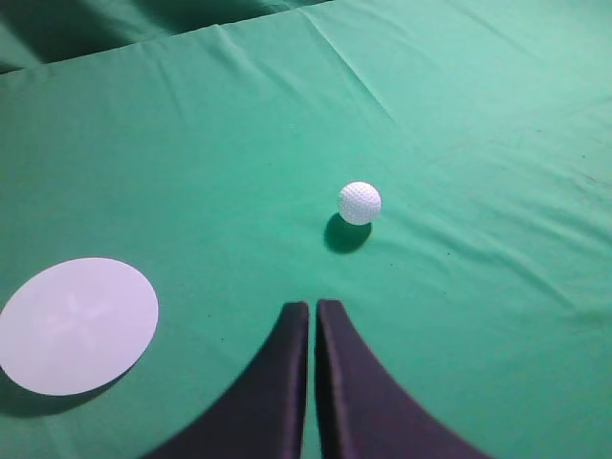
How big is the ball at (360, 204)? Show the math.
Actual size ≈ 3.9 cm
Endpoints: (360, 182), (360, 225)
Size in the image = 225 − 182 = 43 px
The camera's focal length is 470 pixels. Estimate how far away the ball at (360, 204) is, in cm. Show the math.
Distance = focal length × actual size ÷ size in the image = 470 × 3.9 ÷ 43 = 42.6 cm
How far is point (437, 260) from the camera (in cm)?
41.7
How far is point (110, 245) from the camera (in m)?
0.434
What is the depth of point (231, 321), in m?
0.382
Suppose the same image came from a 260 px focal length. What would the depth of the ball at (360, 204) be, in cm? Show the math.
Distance = focal length × actual size ÷ size in the image = 260 × 3.9 ÷ 43 = 23.6 cm
